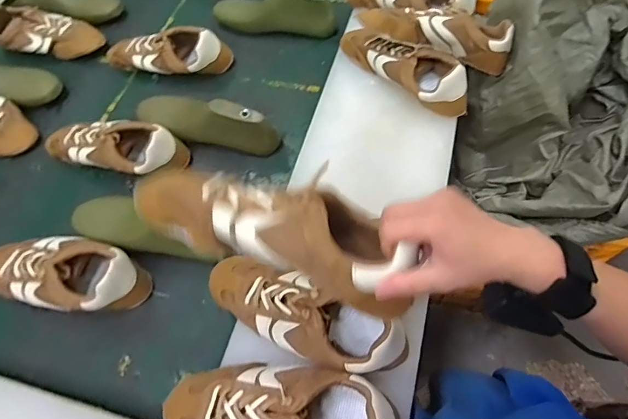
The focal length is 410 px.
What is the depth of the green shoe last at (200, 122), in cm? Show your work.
Opposite edges: (136, 110), (282, 139)
Physical size: about 26.2 cm
Size in pixels = sqrt((282 - 136)^2 + (139 - 110)^2) = 149 px
Distance from the camera = focal length * physical size / size in pixels = 410 * 26.2 / 149 = 72.1 cm
